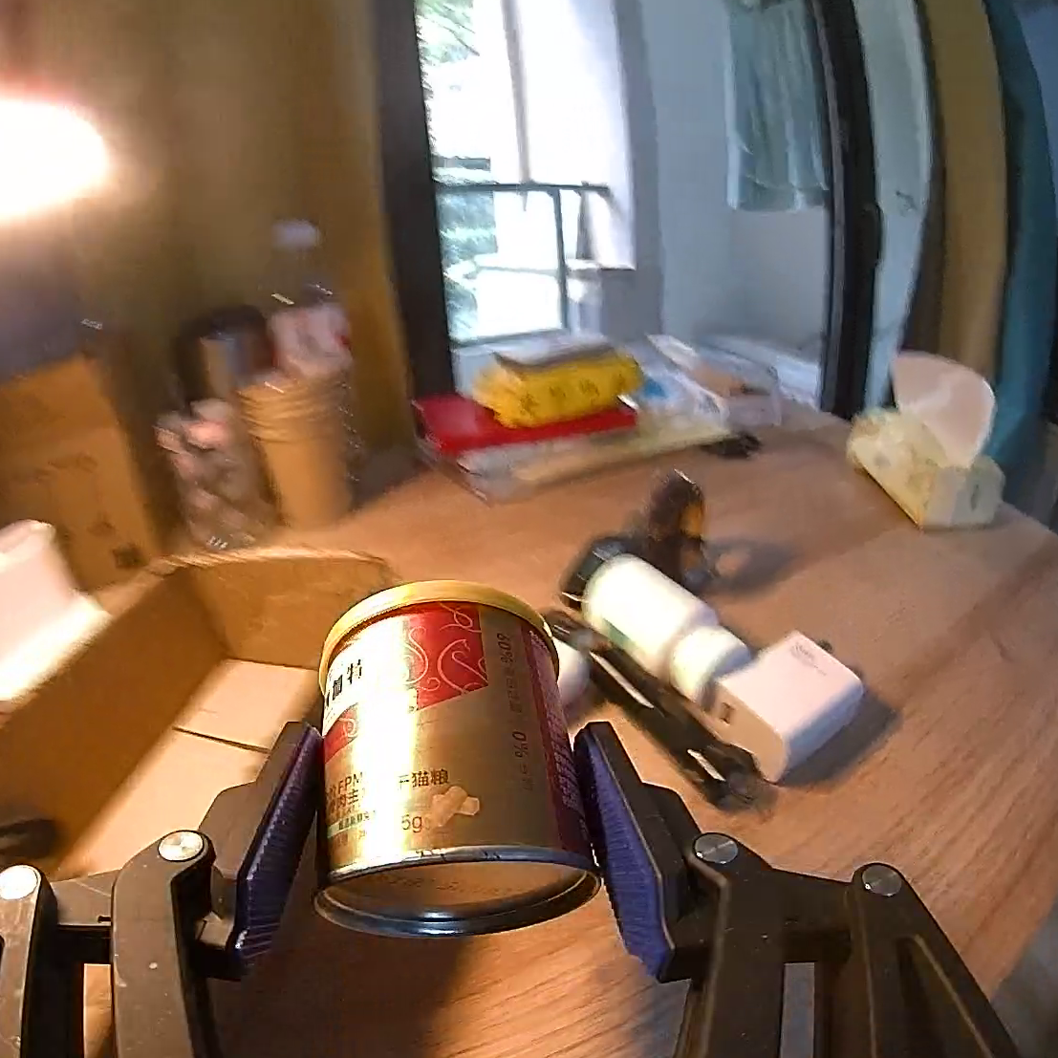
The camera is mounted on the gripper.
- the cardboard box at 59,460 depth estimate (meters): 0.34
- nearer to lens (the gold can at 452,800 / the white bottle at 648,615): gold can
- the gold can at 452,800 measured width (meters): 0.05
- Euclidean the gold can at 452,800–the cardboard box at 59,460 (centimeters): 38
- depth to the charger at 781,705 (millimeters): 201
